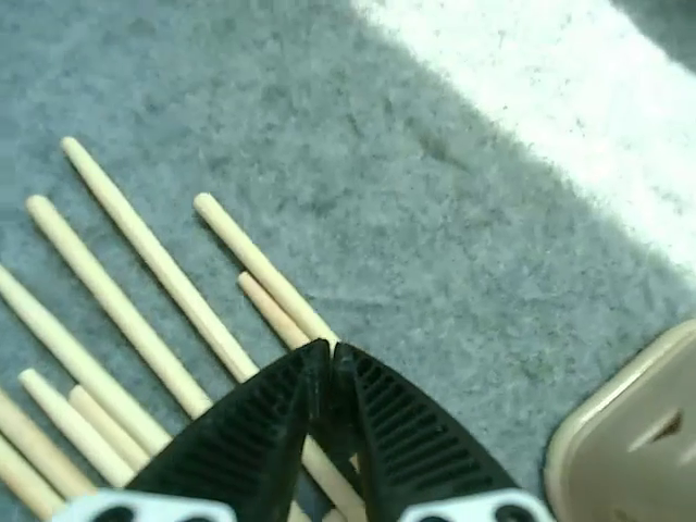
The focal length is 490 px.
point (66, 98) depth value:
0.141 m
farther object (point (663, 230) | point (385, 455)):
point (663, 230)
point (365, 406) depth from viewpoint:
0.101 m
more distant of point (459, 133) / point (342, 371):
point (459, 133)
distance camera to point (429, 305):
0.134 m
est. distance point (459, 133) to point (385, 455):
0.098 m
